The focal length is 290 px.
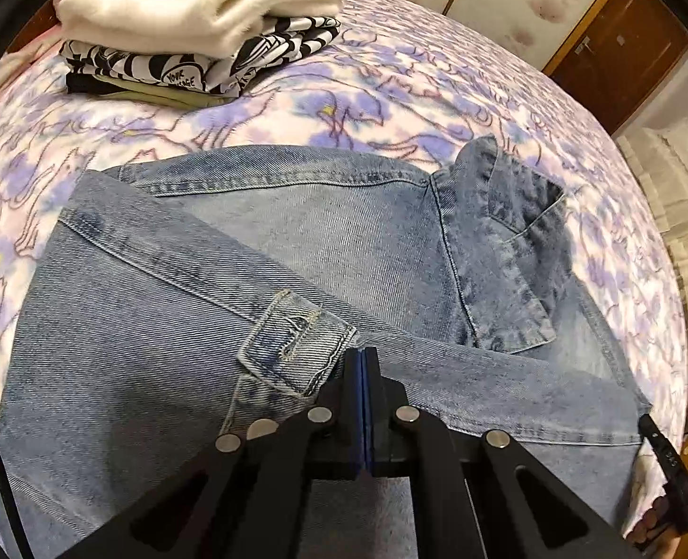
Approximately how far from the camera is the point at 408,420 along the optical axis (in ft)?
0.26

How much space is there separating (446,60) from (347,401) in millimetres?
511

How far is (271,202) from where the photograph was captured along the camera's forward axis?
0.497 feet

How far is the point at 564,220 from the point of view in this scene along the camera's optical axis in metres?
0.18

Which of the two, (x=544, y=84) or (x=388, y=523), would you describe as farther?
(x=544, y=84)

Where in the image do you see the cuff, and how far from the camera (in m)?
(295, 341), 0.125 m

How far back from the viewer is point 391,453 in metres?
0.07

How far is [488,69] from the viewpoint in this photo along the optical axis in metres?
0.42

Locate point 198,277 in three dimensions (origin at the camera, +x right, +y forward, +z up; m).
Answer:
(-0.069, 0.124, 0.001)

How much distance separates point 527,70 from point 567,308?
944 millimetres

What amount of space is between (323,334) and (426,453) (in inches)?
2.96

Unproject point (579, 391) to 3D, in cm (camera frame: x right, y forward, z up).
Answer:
(18.7, 16.0, -8.9)

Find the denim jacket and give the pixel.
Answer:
(304, 256)

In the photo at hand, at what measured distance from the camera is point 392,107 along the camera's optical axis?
231mm

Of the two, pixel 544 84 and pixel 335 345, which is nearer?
pixel 335 345

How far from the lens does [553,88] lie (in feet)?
2.12

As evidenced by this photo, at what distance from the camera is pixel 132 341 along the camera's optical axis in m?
0.10

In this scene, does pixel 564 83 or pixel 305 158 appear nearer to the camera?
pixel 305 158

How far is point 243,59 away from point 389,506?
322 millimetres
